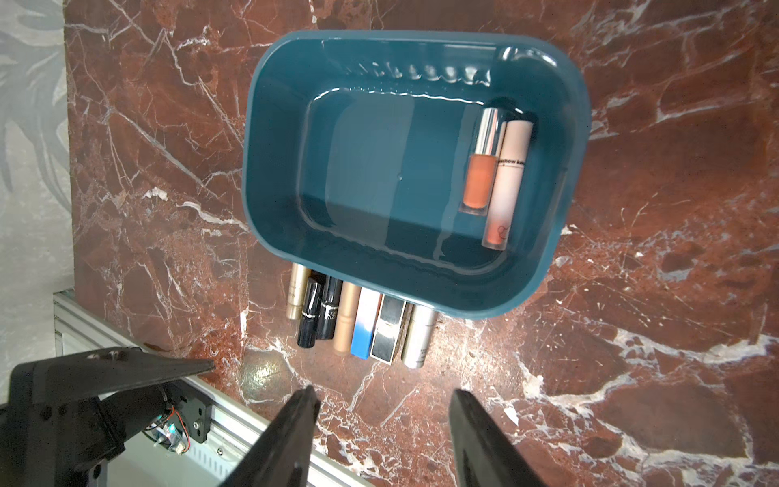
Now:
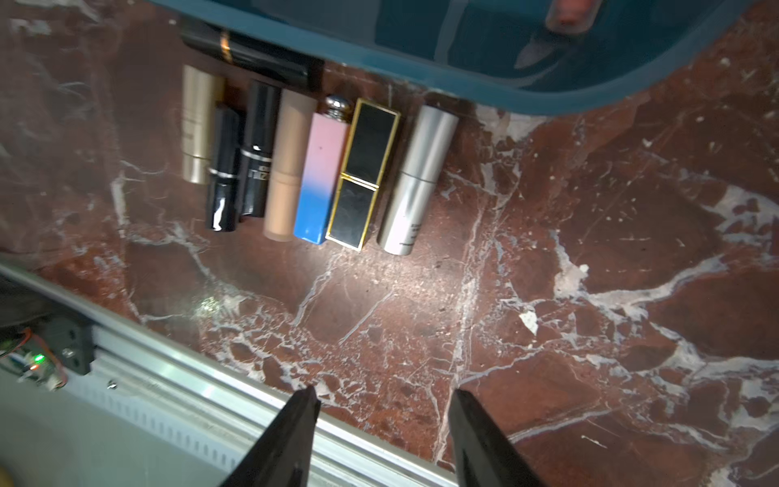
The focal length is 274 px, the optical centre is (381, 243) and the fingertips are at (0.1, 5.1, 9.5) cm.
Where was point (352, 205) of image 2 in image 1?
[384, 338]
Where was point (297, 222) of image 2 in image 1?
[352, 345]
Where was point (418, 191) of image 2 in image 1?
[423, 331]
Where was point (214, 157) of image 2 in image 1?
[304, 305]
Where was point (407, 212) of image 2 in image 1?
[418, 343]
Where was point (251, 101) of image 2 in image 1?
[327, 278]
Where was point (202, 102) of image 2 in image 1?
[300, 278]
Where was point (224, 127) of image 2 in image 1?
[311, 289]
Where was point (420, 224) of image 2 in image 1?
[426, 349]
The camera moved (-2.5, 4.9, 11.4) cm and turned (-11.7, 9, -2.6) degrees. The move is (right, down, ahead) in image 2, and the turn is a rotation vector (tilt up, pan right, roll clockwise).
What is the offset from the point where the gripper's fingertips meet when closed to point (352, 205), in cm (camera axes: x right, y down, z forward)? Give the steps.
Match in image 1: (384, 338)
Lens distortion: small, but non-square pixels can throw off triangulation
Estimated depth ≈ 15.6 cm
Right of the camera ≈ -1.7 cm
Down from the camera ≈ -2.0 cm
From the fingertips = (right, down, depth) − fingertips = (-1.7, -2.0, 15.6) − (0.1, 5.1, 9.5) = (-1.8, -7.1, 6.1) cm
Between the fingers? no
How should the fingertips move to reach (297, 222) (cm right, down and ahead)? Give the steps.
Match in image 1: (352, 345)
Lens distortion: small, but non-square pixels can throw off triangulation
Estimated depth ≈ 17.0 cm
Right of the camera = (x − centre x) × depth / focal length = (297 − 381) × 17.0 / 274 = -5.2 cm
Down from the camera = (y − centre y) × depth / focal length = (222 − 243) × 17.0 / 274 = -1.3 cm
From the fingertips = (right, down, depth) − fingertips = (-5.2, -1.3, 17.0) − (0.1, 5.1, 9.5) = (-5.3, -6.4, 7.5) cm
Between the fingers? no
